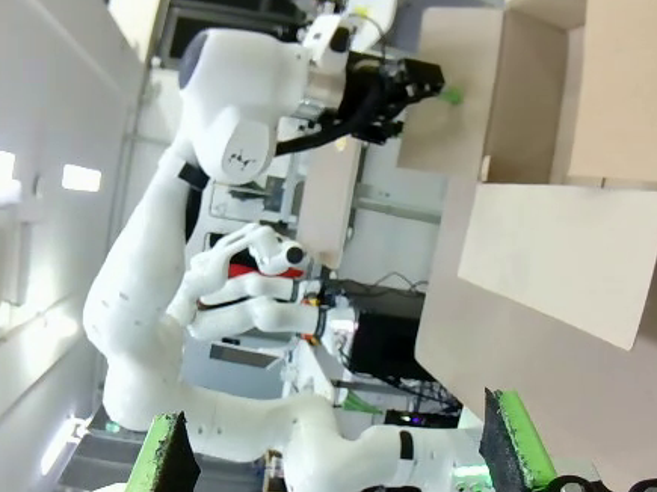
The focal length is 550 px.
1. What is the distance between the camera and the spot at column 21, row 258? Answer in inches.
~125.4 in
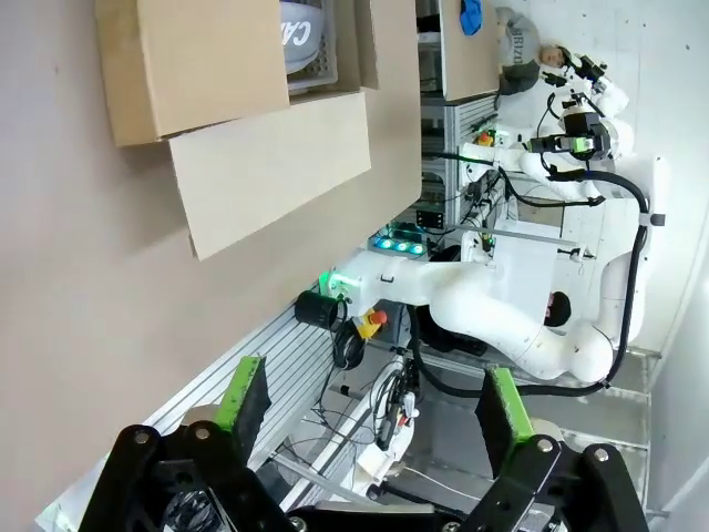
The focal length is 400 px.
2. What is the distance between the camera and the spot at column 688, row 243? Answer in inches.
~97.1 in
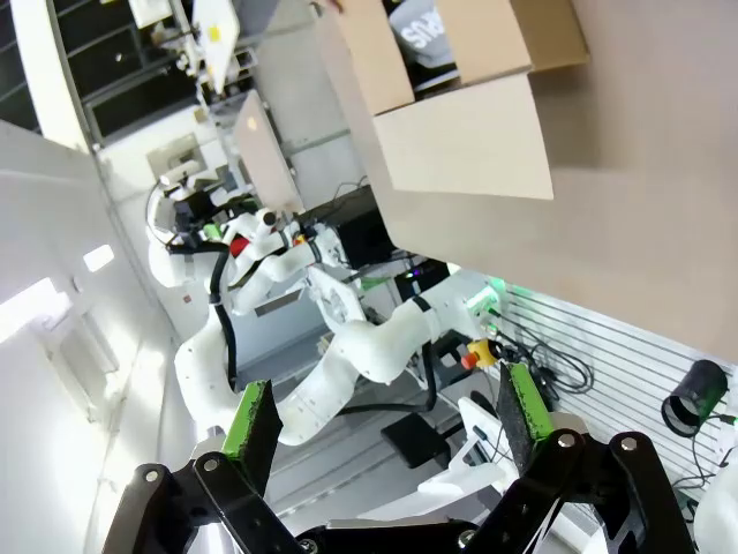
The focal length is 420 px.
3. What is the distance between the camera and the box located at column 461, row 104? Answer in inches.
~17.1 in
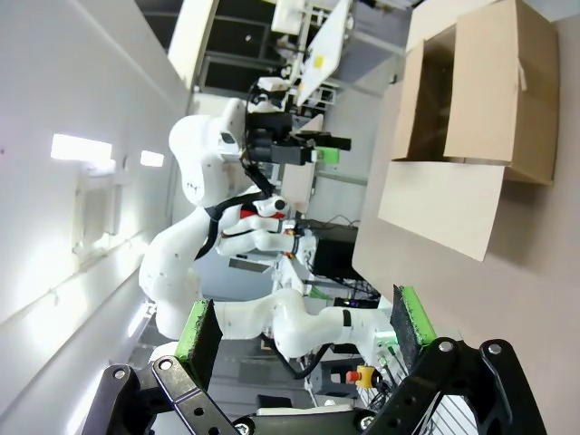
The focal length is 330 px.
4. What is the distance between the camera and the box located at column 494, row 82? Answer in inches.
~13.9 in
